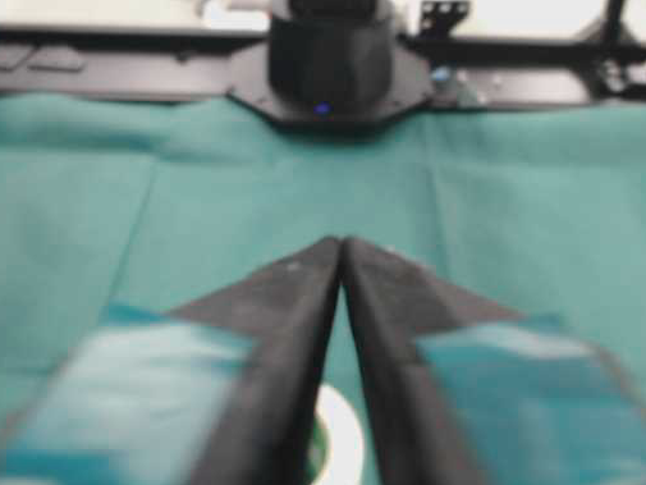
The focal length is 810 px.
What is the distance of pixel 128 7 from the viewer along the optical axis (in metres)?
3.010

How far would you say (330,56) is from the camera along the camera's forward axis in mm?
741

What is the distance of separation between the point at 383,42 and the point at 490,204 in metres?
0.190

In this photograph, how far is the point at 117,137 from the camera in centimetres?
73.9

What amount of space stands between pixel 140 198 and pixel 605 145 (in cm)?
41.1

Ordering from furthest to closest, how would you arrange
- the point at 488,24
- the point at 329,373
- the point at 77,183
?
the point at 488,24 → the point at 77,183 → the point at 329,373

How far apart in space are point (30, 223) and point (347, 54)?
310mm

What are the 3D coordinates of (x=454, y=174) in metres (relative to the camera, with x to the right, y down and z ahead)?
(0.113, -0.058, 0.709)

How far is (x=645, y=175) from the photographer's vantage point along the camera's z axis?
2.351 feet

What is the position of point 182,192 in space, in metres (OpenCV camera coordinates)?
(-0.116, -0.041, 0.681)

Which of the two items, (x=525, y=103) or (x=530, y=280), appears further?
(x=525, y=103)

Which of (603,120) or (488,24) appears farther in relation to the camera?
(488,24)

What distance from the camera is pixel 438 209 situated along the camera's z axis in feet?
2.194

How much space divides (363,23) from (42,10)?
2.532 metres

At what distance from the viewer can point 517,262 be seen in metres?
0.618

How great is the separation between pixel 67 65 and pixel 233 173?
29.7cm

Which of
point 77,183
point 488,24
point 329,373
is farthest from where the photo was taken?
point 488,24

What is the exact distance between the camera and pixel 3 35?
3.061 feet

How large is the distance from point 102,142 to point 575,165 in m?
0.418

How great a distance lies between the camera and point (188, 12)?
2996 mm

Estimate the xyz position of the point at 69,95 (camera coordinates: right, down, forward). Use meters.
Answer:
(-0.247, -0.144, 0.803)

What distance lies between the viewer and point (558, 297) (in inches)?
23.19

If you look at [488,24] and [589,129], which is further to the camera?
[488,24]
